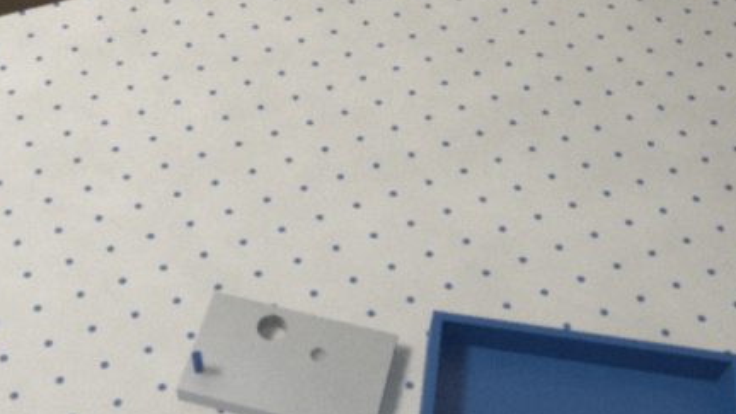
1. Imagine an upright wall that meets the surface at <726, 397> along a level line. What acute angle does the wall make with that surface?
Roughly 2°.
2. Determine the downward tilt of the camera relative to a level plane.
Roughly 51°.
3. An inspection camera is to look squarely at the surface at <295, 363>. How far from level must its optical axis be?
Roughly 90°.
